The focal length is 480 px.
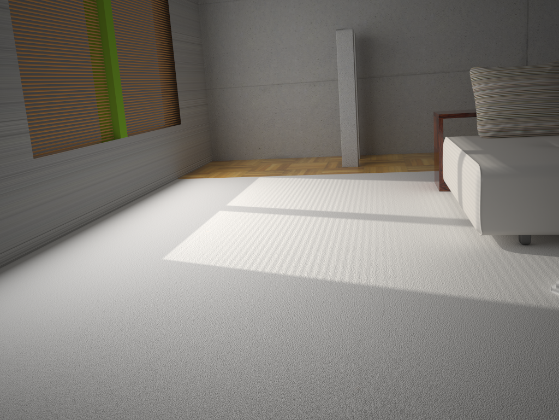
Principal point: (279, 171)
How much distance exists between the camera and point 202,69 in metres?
7.13

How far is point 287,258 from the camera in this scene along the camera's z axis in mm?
3042

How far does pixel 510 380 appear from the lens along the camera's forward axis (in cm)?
170

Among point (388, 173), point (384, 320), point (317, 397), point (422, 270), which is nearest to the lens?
point (317, 397)

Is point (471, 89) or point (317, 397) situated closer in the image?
point (317, 397)

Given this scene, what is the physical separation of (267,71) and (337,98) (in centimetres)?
108

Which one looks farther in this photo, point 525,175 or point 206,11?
point 206,11

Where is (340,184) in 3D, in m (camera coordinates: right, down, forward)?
(0.65, 0.13, 5.14)

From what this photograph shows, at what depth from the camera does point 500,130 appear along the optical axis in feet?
13.1

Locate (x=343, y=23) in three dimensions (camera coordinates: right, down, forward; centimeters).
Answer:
(88, -204, 669)

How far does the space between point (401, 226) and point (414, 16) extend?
3959 millimetres

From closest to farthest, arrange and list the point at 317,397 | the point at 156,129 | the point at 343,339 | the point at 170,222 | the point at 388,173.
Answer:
the point at 317,397, the point at 343,339, the point at 170,222, the point at 388,173, the point at 156,129

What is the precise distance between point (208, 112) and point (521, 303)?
18.8 feet

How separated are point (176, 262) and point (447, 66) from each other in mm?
4929

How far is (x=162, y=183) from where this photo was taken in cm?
569

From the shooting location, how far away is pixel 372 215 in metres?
3.88

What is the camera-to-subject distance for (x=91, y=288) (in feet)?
9.15

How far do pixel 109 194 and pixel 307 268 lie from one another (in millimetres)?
2498

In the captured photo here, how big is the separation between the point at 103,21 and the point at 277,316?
11.7 ft

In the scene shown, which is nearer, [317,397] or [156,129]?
[317,397]

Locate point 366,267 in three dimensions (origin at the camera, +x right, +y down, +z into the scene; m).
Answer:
(0.50, 0.56, 2.81)

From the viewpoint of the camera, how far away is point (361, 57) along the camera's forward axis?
22.1 feet

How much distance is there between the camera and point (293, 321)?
87.9 inches
